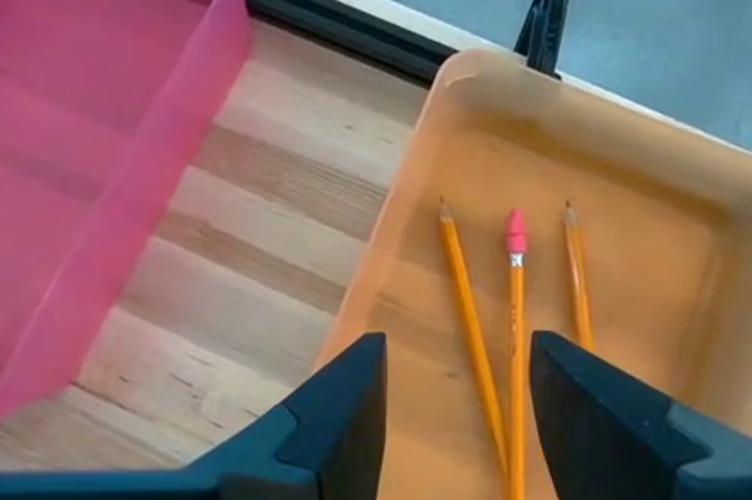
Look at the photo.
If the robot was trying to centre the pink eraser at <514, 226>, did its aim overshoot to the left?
Yes
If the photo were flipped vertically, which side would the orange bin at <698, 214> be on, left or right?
Right
